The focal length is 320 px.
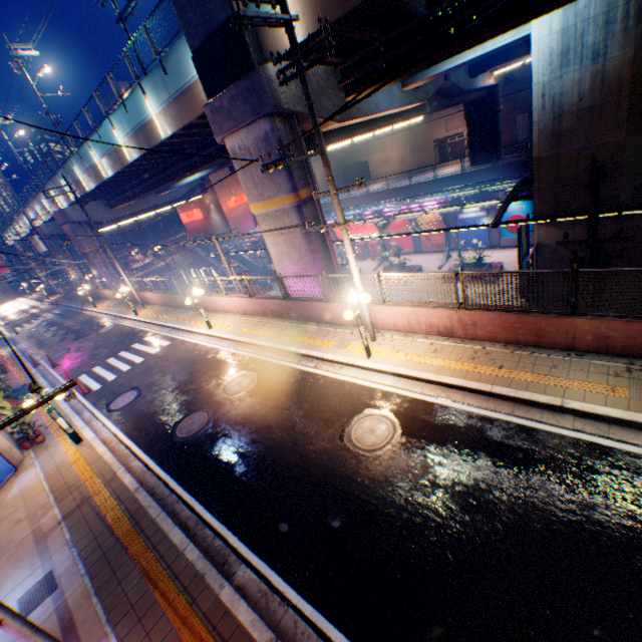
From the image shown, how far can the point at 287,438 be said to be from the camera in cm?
871

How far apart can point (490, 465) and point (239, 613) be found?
5222 mm

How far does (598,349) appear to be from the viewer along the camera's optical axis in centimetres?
766

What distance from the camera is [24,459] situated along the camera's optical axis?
37.2 ft

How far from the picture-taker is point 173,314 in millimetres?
21469

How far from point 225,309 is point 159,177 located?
47.8 ft

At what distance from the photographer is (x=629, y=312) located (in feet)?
22.6

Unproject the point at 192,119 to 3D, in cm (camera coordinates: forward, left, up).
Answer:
(1527, 613, 956)

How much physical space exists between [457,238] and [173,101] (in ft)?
85.7

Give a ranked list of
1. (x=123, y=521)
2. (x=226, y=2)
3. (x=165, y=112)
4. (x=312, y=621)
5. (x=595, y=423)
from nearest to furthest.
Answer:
(x=312, y=621), (x=595, y=423), (x=123, y=521), (x=226, y=2), (x=165, y=112)

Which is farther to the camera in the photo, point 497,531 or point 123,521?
point 123,521

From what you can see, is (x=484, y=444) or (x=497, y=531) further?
(x=484, y=444)

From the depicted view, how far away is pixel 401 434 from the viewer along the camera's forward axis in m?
7.70

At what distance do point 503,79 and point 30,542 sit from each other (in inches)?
2194

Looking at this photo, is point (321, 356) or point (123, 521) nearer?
point (123, 521)

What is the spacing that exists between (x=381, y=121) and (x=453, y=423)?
17739 millimetres

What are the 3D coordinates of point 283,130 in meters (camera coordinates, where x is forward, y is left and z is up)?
(12.12, 1.42, 7.18)

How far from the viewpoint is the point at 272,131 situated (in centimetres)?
1202

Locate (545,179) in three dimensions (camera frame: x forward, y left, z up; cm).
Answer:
(1547, -1080, 684)

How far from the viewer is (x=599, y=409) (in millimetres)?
6512

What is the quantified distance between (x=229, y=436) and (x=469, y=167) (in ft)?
127

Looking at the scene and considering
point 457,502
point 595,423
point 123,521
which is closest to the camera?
point 457,502

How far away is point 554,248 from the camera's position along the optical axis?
16719 mm
